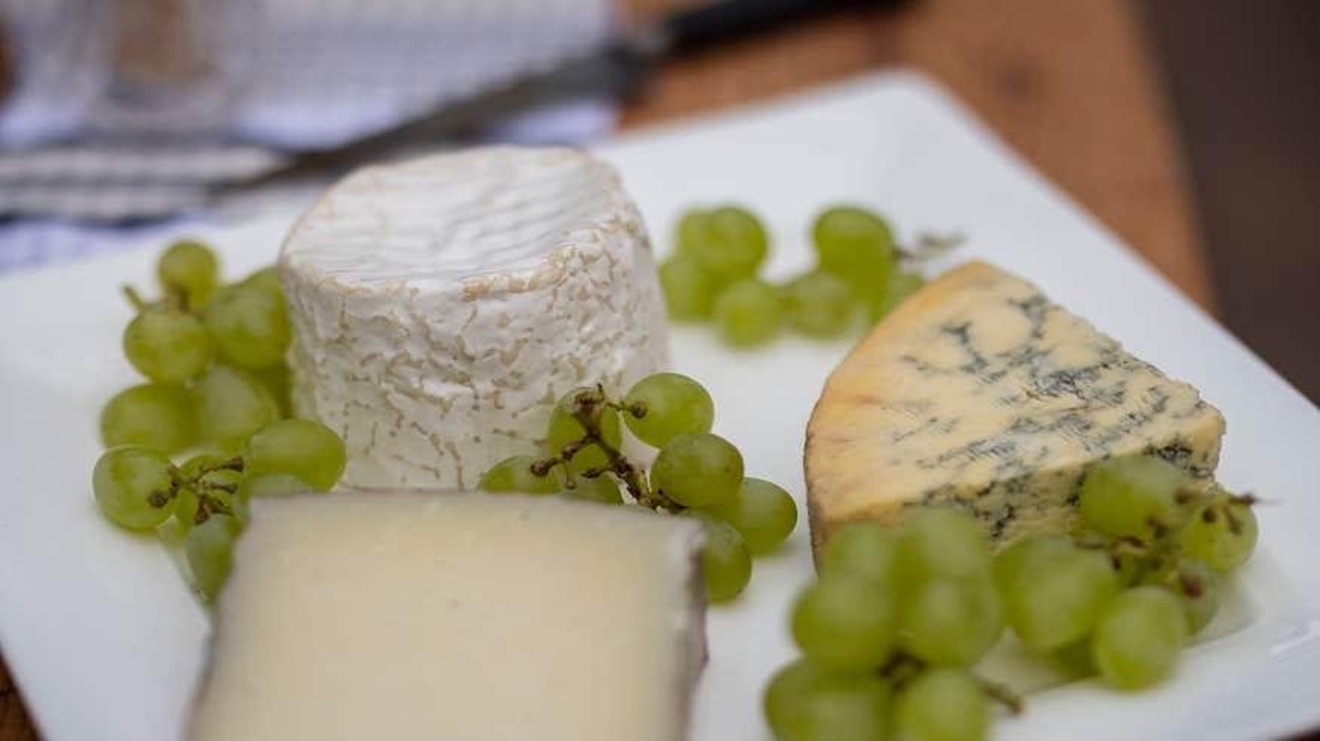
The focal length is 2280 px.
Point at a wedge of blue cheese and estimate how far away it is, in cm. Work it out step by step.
Position in the image: (990, 410)
Edges: (809, 428), (1213, 407)
Apparent size = sqrt((1213 - 809)**2 + (428 - 407)**2) = 405 px
Real size ~ 7.9 cm
Distance from the camera = focal length * real size / apparent size = 2280 * 7.9 / 405 = 44.5 cm
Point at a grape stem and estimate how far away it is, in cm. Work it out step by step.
Position in the image: (612, 454)
Edges: (568, 410), (666, 511)
Apparent size = sqrt((666 - 568)**2 + (511 - 410)**2) = 141 px
Real size ~ 2.7 cm
Distance from the camera = focal length * real size / apparent size = 2280 * 2.7 / 141 = 43.7 cm
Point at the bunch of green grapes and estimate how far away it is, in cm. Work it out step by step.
Position in the image: (207, 413)
Edges: (198, 591), (213, 253)
Apparent size = sqrt((213 - 198)**2 + (591 - 253)**2) = 338 px
Real size ~ 7.2 cm
Distance from the camera = focal length * real size / apparent size = 2280 * 7.2 / 338 = 48.6 cm
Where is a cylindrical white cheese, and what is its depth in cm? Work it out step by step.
Position in the image: (466, 306)
Edges: (294, 384), (644, 228)
Apparent size = sqrt((644 - 294)**2 + (384 - 228)**2) = 383 px
Real size ~ 7.9 cm
Distance from the camera = focal length * real size / apparent size = 2280 * 7.9 / 383 = 47.0 cm
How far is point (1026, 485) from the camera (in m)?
0.429
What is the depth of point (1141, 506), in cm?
41.5
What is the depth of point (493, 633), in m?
0.399
